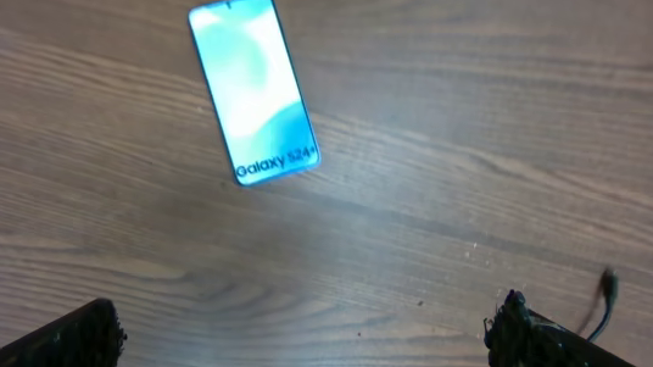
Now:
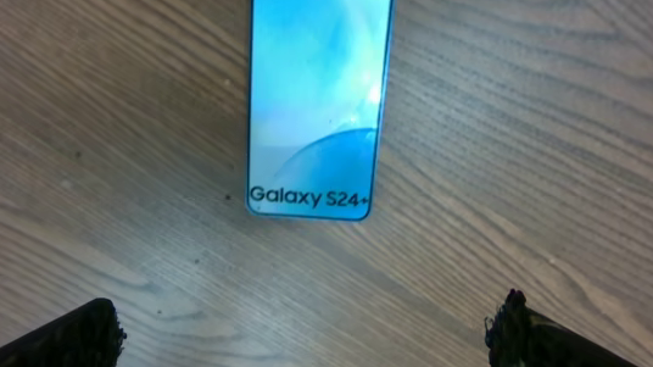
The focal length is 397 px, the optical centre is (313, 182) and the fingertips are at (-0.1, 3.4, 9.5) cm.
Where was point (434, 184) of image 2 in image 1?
[355, 126]
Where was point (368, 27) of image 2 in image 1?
[272, 45]
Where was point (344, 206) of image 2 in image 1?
[301, 159]
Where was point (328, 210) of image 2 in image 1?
[292, 165]
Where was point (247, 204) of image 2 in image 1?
[237, 181]
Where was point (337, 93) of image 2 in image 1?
[268, 88]
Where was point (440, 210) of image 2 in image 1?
[366, 141]
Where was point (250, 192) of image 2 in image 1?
[236, 172]
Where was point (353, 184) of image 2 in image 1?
[301, 141]
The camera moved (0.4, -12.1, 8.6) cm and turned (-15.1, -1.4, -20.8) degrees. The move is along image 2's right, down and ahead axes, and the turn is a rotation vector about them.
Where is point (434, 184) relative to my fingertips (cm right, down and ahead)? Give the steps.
In image 1: (355, 126)
Lens distortion: small
Without the rotation = (355, 126) rotated by (15.1, 1.4, 20.8) degrees = (406, 37)
Disparity in y = 37 - 184 = -147 px
Pixels from centre = 37 - 182 = -145 px
Depth = (focal length * move down - pixels from centre * move ahead) / disparity = (397 * (-12.1) - (-145) * 8.6) / (-147) = (-4803.7 - (-1247)) / (-147) = -3556.7 / (-147) = 24.2 cm
Right of the camera = (x - centre x) * depth / focal length = (434 - 313) * 24.2 / 397 = 7.4 cm
Down from the camera = (y - centre y) * depth / focal length = (184 - 182) * 24.2 / 397 = 0.1 cm
From the fingertips = (right, down, depth) - fingertips = (7.4, 0.1, 24.2) - (-0.1, 3.4, 9.5) = (7.5, -3.3, 14.7) cm
Would the fingertips close on that exact spot? no
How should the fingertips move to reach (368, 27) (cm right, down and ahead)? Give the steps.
In image 1: (272, 45)
Lens distortion: small
Without the rotation = (272, 45) rotated by (15.1, 1.4, 20.8) degrees = (356, -90)
Disparity in y = -90 - 27 = -117 px
Pixels from centre = -90 - 182 = -272 px
Depth = (focal length * move down - pixels from centre * move ahead) / disparity = (397 * (-12.1) - (-272) * 8.6) / (-117) = (-4803.7 - (-2339.2)) / (-117) = -2464.5 / (-117) = 21.1 cm
Right of the camera = (x - centre x) * depth / focal length = (368 - 313) * 21.1 / 397 = 2.9 cm
Down from the camera = (y - centre y) * depth / focal length = (27 - 182) * 21.1 / 397 = -8.2 cm
From the fingertips = (right, down, depth) - fingertips = (2.9, -8.2, 21.1) - (-0.1, 3.4, 9.5) = (3.0, -11.6, 11.6) cm
Would the fingertips close on that exact spot? no
